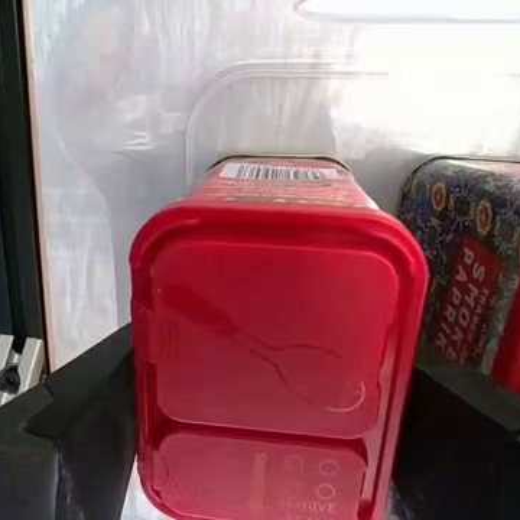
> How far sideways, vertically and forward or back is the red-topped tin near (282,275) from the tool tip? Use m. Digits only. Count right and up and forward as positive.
(+0.001, +0.029, -0.030)
